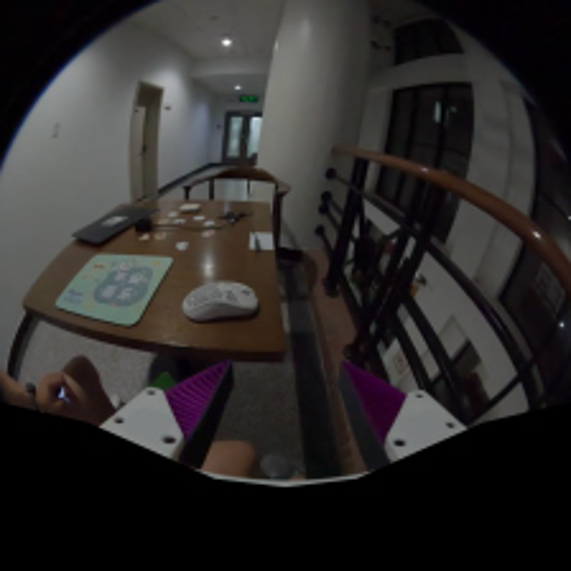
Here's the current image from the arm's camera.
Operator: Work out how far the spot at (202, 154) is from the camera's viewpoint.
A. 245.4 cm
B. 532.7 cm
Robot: B
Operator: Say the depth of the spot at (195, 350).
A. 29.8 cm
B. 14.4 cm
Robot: A
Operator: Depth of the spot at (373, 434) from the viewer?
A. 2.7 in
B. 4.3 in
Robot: A
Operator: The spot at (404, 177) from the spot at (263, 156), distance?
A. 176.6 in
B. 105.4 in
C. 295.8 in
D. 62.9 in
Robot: A
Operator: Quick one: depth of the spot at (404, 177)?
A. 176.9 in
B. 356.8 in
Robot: A
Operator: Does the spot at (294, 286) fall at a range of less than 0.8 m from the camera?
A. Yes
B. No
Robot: B
